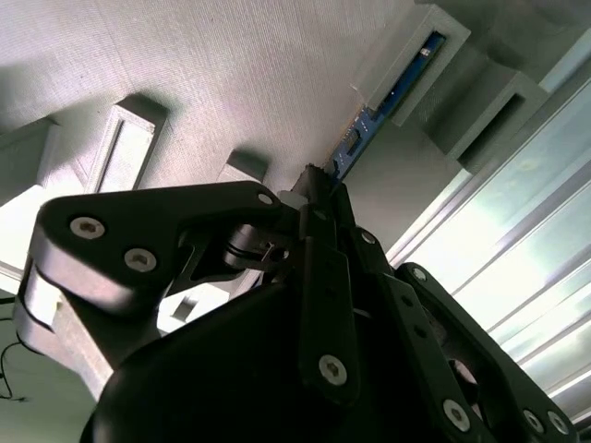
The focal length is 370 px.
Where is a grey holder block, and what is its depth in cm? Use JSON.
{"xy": [503, 97], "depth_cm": 12.1}
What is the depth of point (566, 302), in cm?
20.5
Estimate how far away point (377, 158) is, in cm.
15.7
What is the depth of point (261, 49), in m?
0.136
